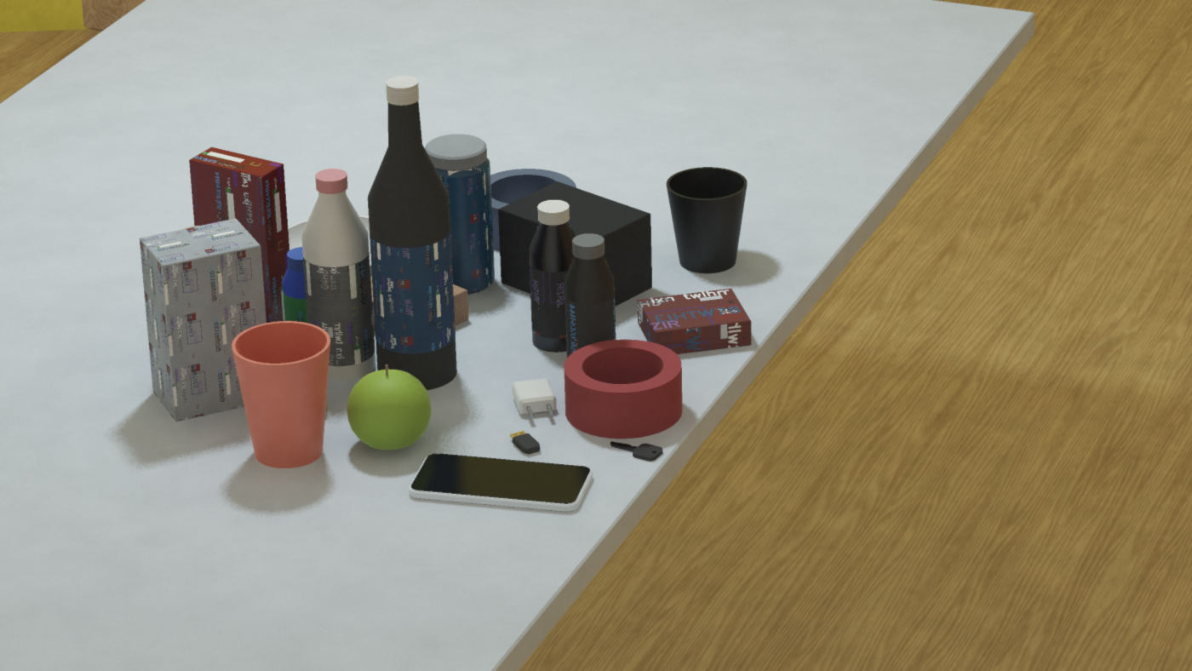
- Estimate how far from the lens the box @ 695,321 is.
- 3.54 m.
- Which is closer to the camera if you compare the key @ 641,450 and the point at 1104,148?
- The key @ 641,450.
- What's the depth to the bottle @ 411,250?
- 3.42 m.
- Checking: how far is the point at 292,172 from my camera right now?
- 3.96 m.
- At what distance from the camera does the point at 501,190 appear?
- 3.81 m.
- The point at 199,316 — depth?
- 3.41 m.
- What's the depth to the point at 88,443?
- 3.41 m.
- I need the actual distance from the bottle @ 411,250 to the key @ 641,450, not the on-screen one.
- 0.29 m.
